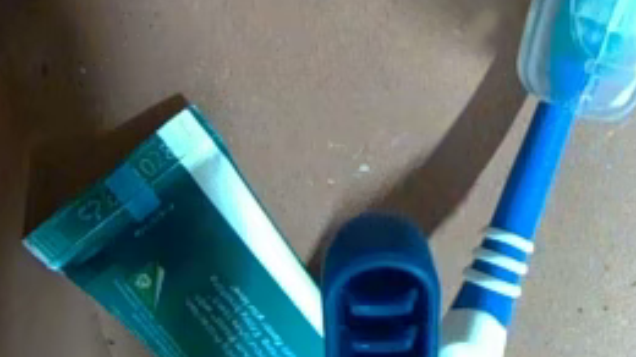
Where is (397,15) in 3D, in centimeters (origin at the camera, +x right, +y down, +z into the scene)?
(1.3, -2.6, 12.7)

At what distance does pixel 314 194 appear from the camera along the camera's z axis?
0.451ft

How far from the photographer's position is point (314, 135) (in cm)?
13.4

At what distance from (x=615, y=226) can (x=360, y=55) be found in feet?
0.170

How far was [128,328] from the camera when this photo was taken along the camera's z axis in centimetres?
13.4

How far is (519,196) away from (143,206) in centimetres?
6.0

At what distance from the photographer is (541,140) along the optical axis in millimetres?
121

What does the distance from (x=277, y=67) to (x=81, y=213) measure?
3.9cm

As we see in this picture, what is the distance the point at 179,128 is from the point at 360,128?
0.096ft

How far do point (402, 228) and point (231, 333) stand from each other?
6.6 centimetres

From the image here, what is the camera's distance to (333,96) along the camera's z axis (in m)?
0.132

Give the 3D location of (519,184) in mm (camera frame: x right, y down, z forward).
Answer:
(32, 1, 122)

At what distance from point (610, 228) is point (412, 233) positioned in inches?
2.88

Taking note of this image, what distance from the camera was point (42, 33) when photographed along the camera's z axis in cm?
13.5

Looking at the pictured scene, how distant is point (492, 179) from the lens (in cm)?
13.2

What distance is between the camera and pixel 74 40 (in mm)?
135

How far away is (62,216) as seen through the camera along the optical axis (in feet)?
0.433

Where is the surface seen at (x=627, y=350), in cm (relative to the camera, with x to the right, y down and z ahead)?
(5.6, 3.1, 13.7)
